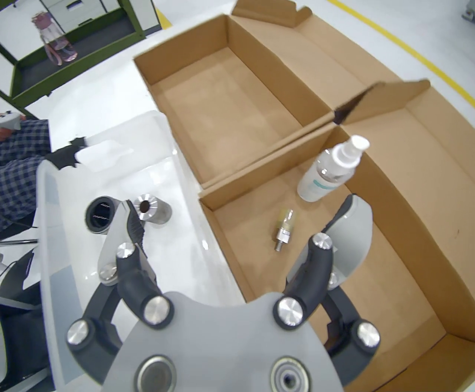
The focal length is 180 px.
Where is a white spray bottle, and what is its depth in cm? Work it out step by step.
Position in the image: (328, 175)
Endpoints: (319, 154), (346, 181)
Apparent size = sqrt((346 - 319)^2 + (181 - 154)^2) = 38 px
Real size ≈ 4.0 cm
Depth = focal length * real size / apparent size = 180 * 4.0 / 38 = 18.9 cm
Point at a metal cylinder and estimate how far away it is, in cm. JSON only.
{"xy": [151, 211], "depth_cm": 24.8}
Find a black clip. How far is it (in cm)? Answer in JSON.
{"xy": [69, 156], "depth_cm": 25.0}
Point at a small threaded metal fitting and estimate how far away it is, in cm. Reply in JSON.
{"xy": [284, 229], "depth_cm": 24.4}
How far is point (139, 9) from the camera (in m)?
1.417
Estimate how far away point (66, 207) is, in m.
0.270
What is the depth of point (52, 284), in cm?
19.2
